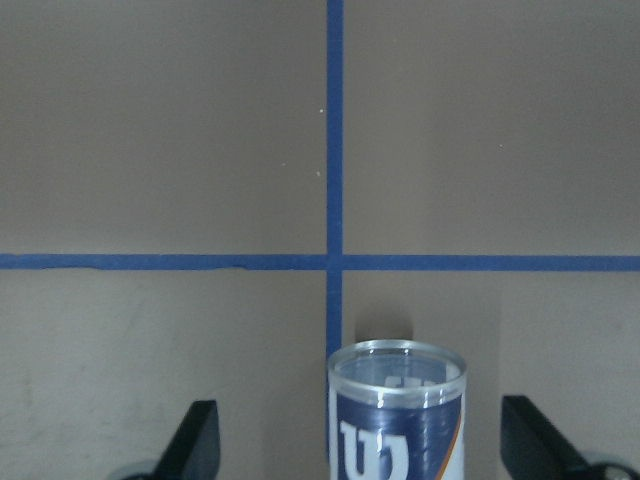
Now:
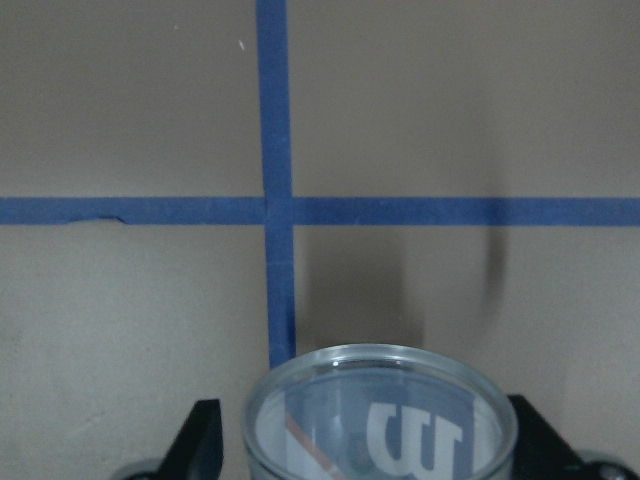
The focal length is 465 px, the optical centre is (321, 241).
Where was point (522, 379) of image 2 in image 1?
[473, 360]
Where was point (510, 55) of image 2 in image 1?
[458, 181]
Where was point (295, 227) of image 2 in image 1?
[343, 271]
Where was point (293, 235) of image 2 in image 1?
[342, 276]
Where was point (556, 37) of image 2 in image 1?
[482, 172]
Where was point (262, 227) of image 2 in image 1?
[325, 271]
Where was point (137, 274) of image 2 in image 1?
[251, 299]
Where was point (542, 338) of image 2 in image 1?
[483, 335]
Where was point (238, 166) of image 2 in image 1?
[313, 237]
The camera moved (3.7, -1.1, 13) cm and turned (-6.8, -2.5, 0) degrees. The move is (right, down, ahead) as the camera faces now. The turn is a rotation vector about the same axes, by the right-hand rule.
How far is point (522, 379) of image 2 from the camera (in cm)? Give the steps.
In image 1: (473, 360)
Lens distortion: small
Corrected for the turn = (473, 360) rotated by (6.8, 2.5, 0) degrees = (492, 304)
Parallax in y = 304 - 379 = -75 px
Pixels from centre = 304 - 241 = 63 px
Depth = (focal length * move down - pixels from centre * move ahead) / parallax = (465 * (-1.1) - 63 * 13) / (-75) = (-511.5 - 819) / (-75) = -1330.5 / (-75) = 17.7 cm
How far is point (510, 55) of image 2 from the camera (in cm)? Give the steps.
In image 1: (458, 181)
Lens distortion: small
Corrected for the turn = (458, 181) rotated by (6.8, 2.5, 0) degrees = (484, 122)
Parallax in y = 122 - 55 = 67 px
Pixels from centre = 122 - 241 = -119 px
Depth = (focal length * move down - pixels from centre * move ahead) / parallax = (465 * (-1.1) - (-119) * 13) / 67 = (-511.5 - (-1547)) / 67 = 1035.5 / 67 = 15.5 cm
